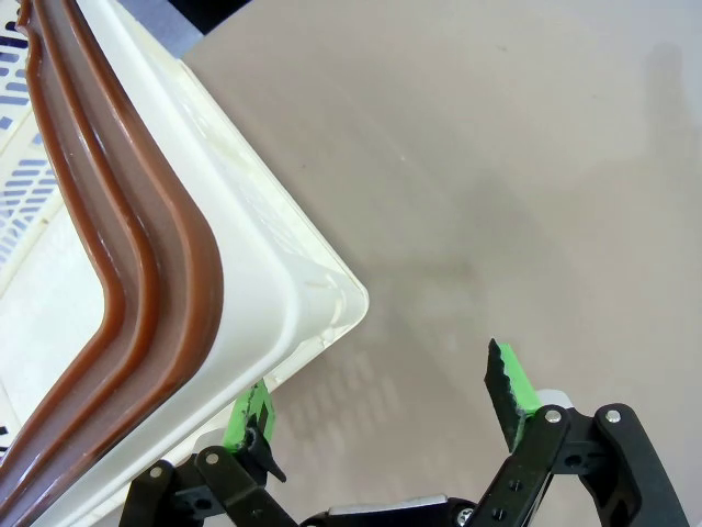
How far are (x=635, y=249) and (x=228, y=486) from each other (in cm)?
27.0

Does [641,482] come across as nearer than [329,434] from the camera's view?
Yes

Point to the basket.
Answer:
[262, 251]

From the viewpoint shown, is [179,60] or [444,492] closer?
[444,492]

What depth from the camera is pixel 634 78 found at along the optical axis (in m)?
0.228

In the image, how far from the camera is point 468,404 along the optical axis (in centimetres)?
23.2

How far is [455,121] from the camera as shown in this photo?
0.247 meters

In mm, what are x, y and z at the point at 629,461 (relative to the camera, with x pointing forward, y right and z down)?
(69, 65, 45)

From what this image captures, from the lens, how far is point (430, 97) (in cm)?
25.1

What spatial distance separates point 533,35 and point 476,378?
9.87 inches

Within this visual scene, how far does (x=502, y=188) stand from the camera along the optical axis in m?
0.239

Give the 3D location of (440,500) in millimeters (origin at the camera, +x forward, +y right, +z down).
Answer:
(76, 19, 51)

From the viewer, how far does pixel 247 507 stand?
0.243ft

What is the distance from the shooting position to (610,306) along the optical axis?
0.223 meters

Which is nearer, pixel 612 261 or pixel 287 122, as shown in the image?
pixel 612 261

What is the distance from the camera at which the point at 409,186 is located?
249 millimetres

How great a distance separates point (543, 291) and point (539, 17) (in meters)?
0.213

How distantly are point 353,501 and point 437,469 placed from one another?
0.198 ft
